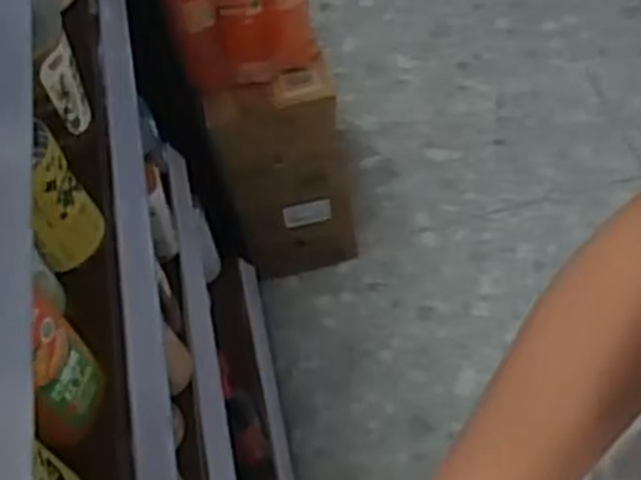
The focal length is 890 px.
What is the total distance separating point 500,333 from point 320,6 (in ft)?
3.010

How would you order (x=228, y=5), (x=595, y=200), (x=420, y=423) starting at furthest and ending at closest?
(x=595, y=200) > (x=420, y=423) > (x=228, y=5)

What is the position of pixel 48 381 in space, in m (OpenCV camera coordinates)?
(-0.174, 0.090, 0.577)

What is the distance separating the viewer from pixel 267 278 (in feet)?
5.228

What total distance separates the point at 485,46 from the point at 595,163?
394 mm

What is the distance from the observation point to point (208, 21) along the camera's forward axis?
1.183 m

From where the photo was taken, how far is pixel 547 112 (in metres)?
1.824

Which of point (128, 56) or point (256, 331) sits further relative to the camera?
point (256, 331)

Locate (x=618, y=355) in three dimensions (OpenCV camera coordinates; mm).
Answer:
(123, 47, 370)

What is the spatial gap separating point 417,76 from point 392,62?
0.070 metres

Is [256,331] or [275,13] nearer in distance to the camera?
[275,13]

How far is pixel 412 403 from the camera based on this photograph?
1467 mm

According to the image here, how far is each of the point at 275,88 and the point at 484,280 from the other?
22.17 inches

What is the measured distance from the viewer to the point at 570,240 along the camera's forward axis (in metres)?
1.625

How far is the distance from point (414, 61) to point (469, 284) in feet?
1.941

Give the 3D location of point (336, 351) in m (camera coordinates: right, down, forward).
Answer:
(0.029, 0.196, 1.582)

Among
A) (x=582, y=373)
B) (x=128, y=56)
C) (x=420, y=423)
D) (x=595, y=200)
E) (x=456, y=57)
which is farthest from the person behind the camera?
(x=456, y=57)

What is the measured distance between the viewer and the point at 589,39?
1.941m

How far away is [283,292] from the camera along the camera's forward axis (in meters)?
1.606

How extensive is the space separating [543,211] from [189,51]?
0.796m

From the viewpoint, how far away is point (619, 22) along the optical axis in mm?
1975

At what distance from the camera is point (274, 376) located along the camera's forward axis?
153.8 cm

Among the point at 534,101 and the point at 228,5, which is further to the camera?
the point at 534,101
